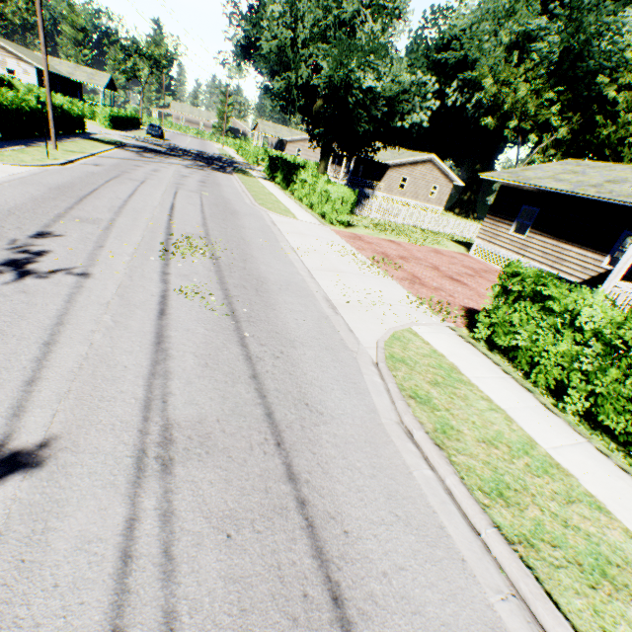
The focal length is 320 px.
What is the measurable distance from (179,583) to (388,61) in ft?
78.8

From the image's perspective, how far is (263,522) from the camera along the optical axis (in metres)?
3.04

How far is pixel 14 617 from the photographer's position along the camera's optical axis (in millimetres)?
2123

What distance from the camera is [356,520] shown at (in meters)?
3.28

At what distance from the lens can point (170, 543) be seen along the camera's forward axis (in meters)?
2.71

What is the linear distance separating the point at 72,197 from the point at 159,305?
26.1ft

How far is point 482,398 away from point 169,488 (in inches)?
202

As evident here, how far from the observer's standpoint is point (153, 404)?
394 centimetres

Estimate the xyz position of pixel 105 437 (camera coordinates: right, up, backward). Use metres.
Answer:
(-2.27, -1.31, -3.40)

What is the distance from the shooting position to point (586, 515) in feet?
12.9

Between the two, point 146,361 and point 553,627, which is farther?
point 146,361

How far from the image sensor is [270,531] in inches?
117

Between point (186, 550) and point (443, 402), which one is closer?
point (186, 550)

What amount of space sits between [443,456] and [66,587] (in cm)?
402

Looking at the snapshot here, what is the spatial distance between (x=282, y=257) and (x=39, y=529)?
872 cm

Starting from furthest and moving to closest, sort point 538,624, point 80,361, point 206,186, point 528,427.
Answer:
point 206,186
point 528,427
point 80,361
point 538,624

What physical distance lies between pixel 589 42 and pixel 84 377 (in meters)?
52.2

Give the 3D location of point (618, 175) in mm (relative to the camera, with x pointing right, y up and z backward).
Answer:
(14854, 6906, -15508)

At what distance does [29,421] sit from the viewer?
11.0 ft

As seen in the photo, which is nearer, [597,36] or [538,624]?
[538,624]

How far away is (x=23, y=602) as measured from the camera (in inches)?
86.4

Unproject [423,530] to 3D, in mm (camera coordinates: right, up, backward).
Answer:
(1142, -2289, -3367)

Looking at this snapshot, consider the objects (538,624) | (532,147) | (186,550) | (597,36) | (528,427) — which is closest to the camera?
(186,550)
